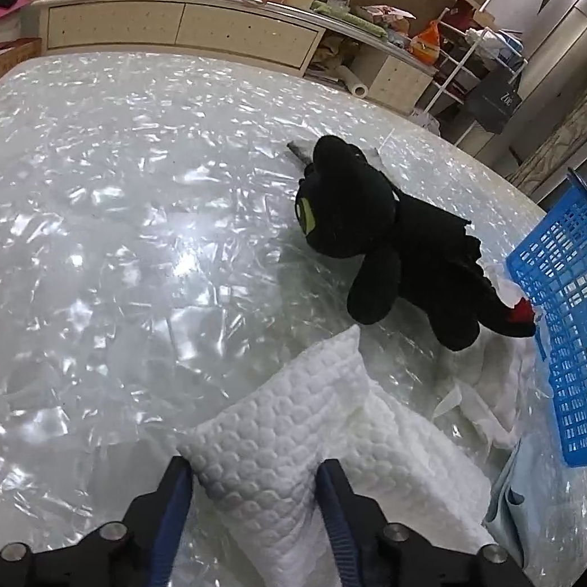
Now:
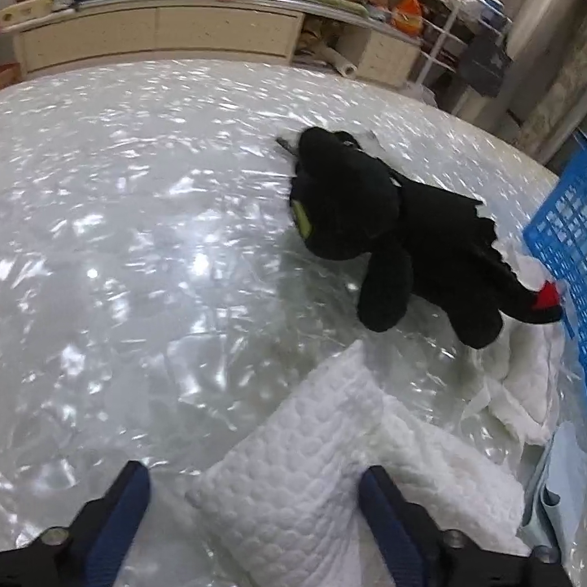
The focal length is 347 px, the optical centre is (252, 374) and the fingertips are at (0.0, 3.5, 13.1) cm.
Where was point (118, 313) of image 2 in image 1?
[128, 278]
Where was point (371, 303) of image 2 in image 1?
[360, 299]
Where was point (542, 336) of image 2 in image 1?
[515, 351]
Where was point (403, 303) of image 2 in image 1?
[389, 303]
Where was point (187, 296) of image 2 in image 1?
[194, 271]
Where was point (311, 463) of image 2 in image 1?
[298, 430]
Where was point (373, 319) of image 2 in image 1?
[360, 313]
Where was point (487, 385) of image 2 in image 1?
[459, 387]
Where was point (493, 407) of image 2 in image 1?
[464, 408]
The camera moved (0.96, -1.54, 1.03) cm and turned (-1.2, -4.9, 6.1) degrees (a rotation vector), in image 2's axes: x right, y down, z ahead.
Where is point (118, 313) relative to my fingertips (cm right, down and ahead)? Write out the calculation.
Same point in image 1: (128, 278)
Lens distortion: small
With the camera's turn undone = (128, 278) rotated by (1.2, 4.9, -6.1) degrees = (150, 285)
Parallax in x = 150 − 118 = 32 px
Pixels from centre = 150 − 252 = -102 px
Depth = (focal length × move right − pixels from centre × move ahead) ÷ parallax = (347 × 0.96 − (-102) × 1.03) ÷ 32 = (333.12 − (-105.06)) ÷ 32 = 438.18 ÷ 32 = 13.7 cm
Right of the camera ≈ -5.6 cm
Down from the camera ≈ -2.6 cm
Offset = (right, down, depth) − fingertips = (-5.6, -2.6, 13.7) − (0.0, 3.5, 13.1) = (-5.6, -6.1, 0.6) cm
Between the fingers? no
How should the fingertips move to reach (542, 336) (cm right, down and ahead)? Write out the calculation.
Same point in image 1: (515, 351)
Lens distortion: too large to triangulate
Estimated depth ≈ 15.9 cm
Right of the camera ≈ 18.2 cm
Down from the camera ≈ -2.4 cm
Offset = (right, down, depth) − fingertips = (18.2, -2.4, 15.9) − (0.0, 3.5, 13.1) = (18.2, -5.9, 2.8) cm
Between the fingers? no
